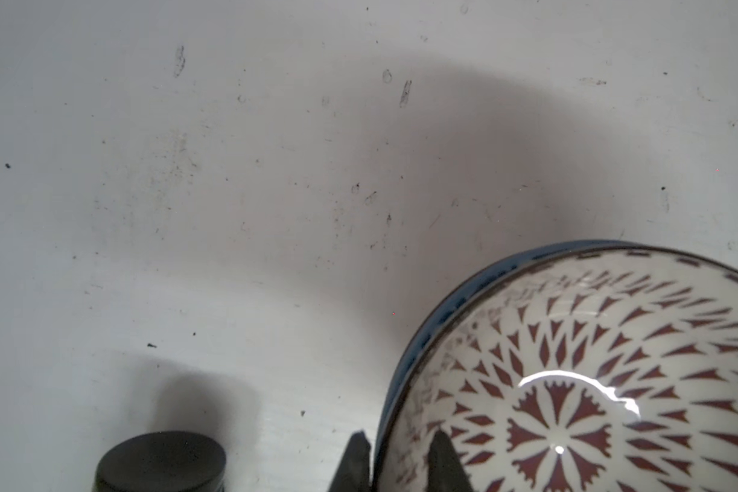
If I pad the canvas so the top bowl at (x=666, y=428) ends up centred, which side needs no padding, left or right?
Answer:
Left.
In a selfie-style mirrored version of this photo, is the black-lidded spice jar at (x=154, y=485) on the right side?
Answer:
Yes.
